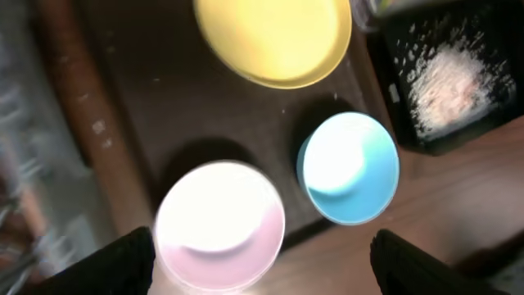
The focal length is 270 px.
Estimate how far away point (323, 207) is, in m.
0.30
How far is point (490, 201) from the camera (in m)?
0.41
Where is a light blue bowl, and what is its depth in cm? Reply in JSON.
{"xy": [348, 165], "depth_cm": 33.6}
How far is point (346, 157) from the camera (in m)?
0.34
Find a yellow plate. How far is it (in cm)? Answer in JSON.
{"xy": [279, 39], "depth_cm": 31.5}
